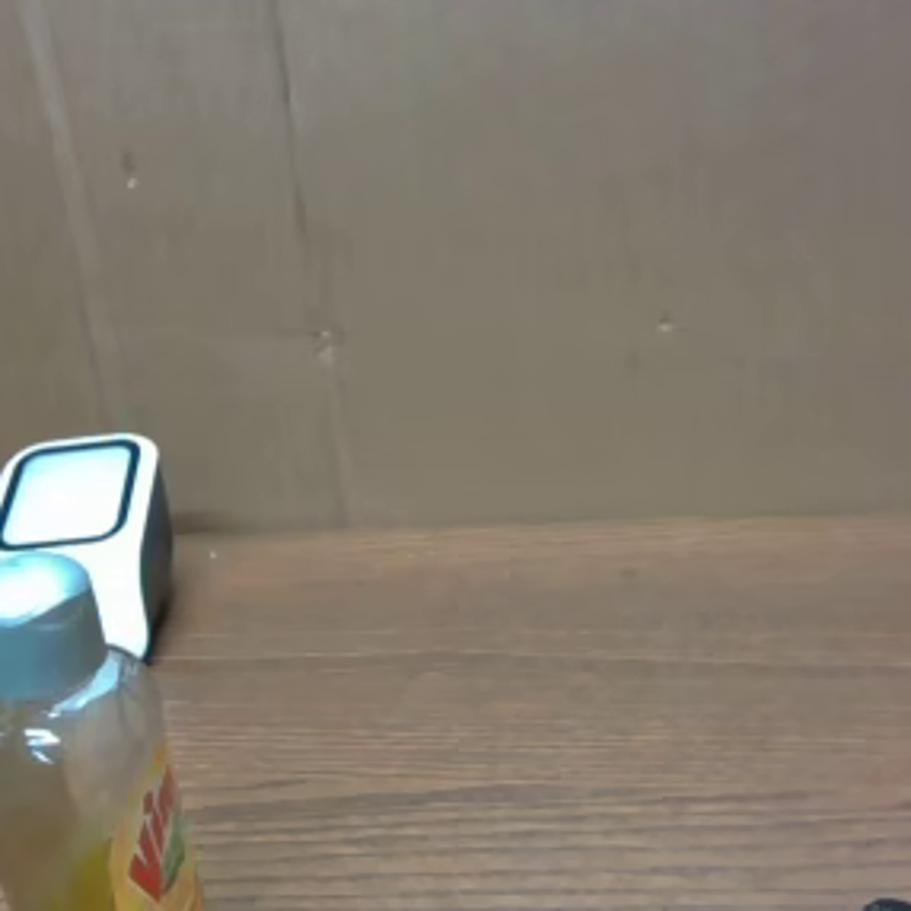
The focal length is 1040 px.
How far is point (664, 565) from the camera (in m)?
0.555
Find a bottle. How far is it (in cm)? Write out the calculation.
Pixel: (71, 769)
Opposite edges: (0, 871), (185, 822)
Size in the image = sqrt((185 - 0)^2 + (871 - 822)^2) = 191 px
True size: about 4.6 cm
Distance from the camera = focal length * true size / size in the image = 1040 * 4.6 / 191 = 25.0 cm
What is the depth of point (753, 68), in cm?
50.3
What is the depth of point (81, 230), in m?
0.614
